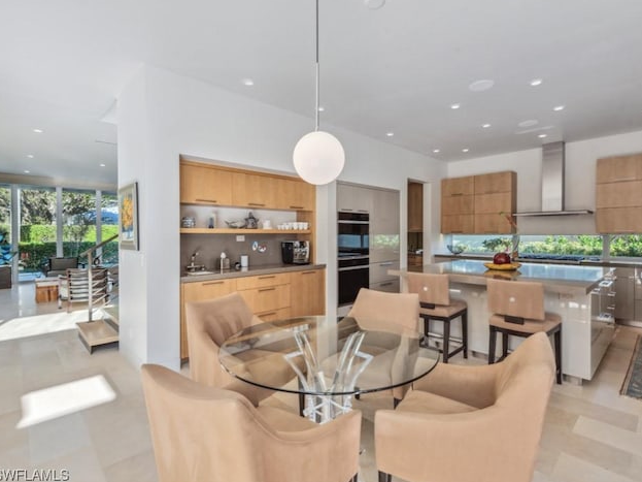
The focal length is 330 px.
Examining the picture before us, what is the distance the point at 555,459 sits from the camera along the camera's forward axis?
1.98 m

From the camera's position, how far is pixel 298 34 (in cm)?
260

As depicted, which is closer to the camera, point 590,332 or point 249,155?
point 590,332

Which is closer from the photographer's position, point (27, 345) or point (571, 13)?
point (571, 13)

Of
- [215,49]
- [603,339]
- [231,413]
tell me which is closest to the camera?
[231,413]

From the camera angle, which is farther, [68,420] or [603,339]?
[603,339]

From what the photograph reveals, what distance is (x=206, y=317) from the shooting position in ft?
7.60

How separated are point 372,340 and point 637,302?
4.90 metres

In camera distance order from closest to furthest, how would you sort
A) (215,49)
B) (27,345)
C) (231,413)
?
(231,413) < (215,49) < (27,345)

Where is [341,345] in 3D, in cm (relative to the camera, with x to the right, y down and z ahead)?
(13, 68, 217)

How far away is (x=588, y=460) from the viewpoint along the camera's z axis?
77.3 inches

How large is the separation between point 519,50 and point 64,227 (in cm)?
1089

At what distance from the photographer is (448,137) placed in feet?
17.8

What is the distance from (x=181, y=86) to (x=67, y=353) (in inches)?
126

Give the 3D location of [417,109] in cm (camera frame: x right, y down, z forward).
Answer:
(122, -165, 421)

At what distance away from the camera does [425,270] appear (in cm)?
375

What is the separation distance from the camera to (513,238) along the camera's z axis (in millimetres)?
6510

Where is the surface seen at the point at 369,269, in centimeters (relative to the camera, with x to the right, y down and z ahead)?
(79, 47, 541)

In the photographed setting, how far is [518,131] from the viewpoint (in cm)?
510

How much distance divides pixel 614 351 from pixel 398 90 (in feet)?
12.6

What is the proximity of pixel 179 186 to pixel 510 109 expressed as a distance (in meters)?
4.06

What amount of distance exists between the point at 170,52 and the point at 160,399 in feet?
9.54

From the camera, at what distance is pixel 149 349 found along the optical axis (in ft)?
10.2
